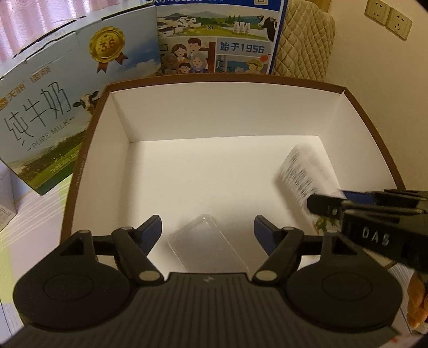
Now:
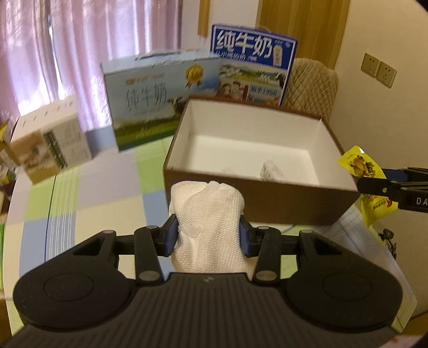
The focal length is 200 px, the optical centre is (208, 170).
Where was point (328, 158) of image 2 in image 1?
[361, 161]
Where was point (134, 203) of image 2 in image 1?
hidden
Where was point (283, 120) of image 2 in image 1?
[284, 97]
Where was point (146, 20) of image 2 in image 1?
out of view
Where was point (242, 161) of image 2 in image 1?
[220, 180]
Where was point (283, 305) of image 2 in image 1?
on the gripper
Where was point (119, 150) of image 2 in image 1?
[41, 195]
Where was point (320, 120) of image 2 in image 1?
[343, 91]
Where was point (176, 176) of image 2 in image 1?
hidden
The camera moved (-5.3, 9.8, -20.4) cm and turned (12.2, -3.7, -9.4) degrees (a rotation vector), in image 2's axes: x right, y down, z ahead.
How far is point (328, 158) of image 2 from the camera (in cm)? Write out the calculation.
In image 1: (361, 161)
Lens distortion: too large to triangulate
Depth ≈ 40.6 cm
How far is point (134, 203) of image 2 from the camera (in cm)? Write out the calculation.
In image 1: hidden, so can't triangulate
Depth ≈ 36.5 cm
